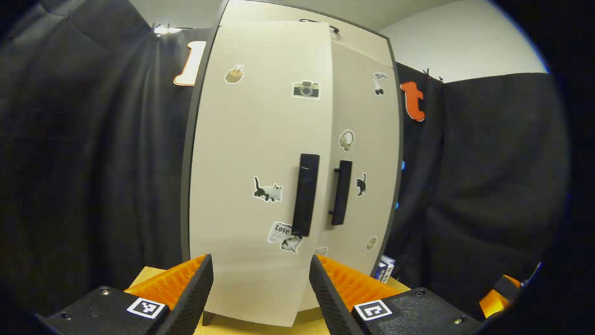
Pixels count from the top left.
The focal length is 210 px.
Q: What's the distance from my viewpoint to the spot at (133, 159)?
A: Looks like 686 mm.
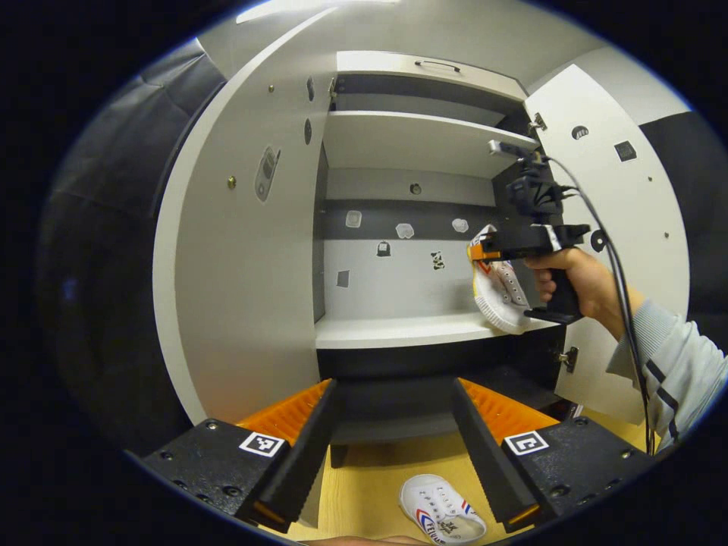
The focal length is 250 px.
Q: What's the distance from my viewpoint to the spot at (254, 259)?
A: Looks like 150 mm.
